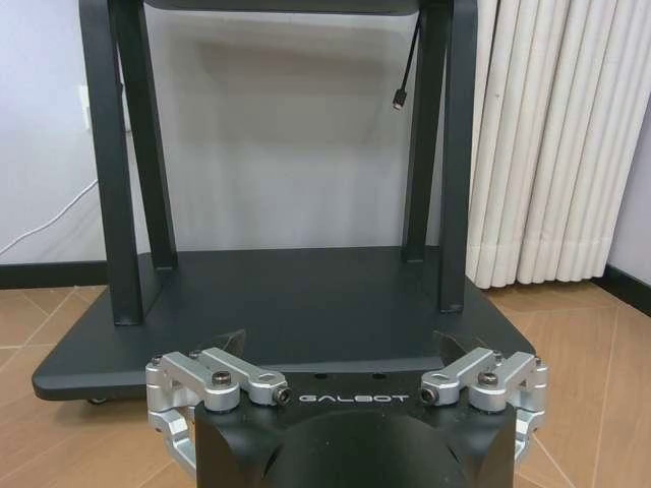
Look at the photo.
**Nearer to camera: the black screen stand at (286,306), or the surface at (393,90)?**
The black screen stand at (286,306).

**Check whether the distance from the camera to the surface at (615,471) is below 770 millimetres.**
Yes.

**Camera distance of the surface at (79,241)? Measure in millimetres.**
About 883 millimetres.

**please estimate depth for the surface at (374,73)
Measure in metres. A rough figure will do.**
About 0.83 metres.

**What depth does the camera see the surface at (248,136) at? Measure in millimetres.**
About 845 millimetres.

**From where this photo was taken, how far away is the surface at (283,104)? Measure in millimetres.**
About 829 millimetres.

